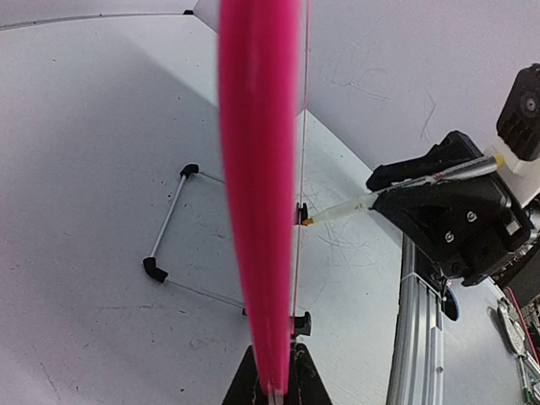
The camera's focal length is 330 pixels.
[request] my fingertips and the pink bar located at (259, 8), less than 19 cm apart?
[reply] yes
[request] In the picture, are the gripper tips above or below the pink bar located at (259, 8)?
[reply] below
